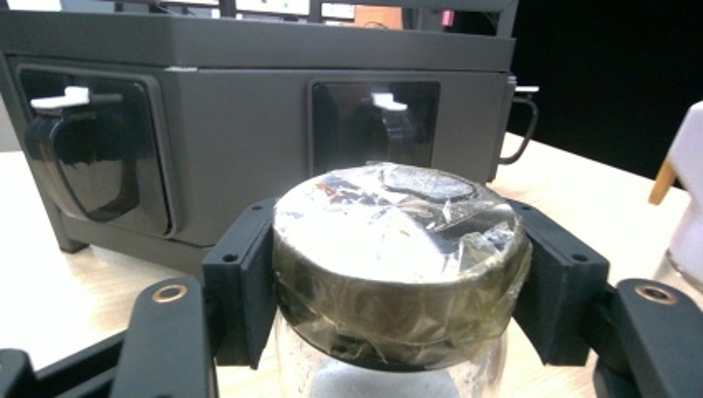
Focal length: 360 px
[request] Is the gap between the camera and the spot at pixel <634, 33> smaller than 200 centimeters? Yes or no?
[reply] yes
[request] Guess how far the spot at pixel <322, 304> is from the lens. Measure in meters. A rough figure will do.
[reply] Maybe 0.07 meters.
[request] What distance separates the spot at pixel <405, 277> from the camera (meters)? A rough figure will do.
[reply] Somewhere near 0.06 meters.
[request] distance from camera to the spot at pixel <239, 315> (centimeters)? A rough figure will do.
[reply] Looks like 8 centimeters.
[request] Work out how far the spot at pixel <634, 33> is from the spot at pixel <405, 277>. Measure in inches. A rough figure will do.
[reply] Somewhere around 56 inches.
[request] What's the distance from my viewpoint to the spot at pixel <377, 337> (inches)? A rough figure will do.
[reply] The spot at pixel <377, 337> sits about 3 inches away.
